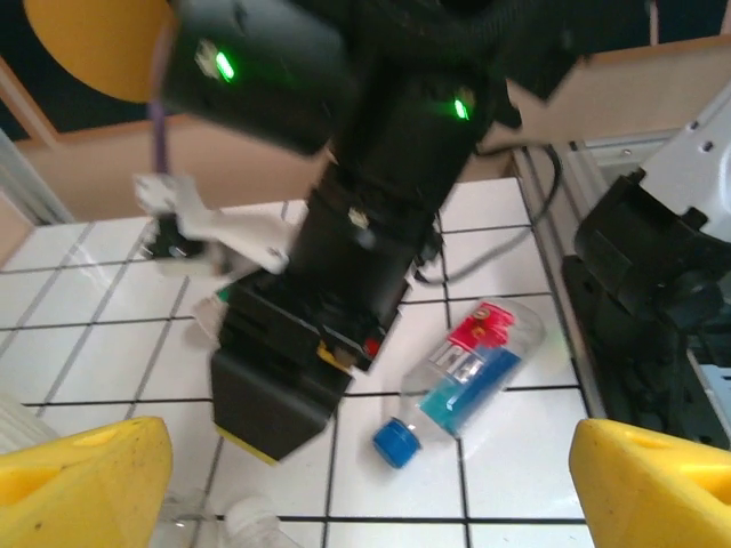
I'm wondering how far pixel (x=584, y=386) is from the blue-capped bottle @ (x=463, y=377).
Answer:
11.0 cm.
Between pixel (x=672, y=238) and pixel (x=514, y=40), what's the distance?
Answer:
18.8 cm.
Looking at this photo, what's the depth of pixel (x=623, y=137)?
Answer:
57.1 cm.
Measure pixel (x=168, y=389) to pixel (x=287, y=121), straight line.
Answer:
36.3 cm.
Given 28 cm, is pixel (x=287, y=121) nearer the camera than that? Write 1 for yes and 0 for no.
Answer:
1
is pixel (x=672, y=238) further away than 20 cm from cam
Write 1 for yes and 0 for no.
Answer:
1
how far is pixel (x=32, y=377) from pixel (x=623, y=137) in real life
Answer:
74.4 cm.
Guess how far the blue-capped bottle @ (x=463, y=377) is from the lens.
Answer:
33.2 cm.
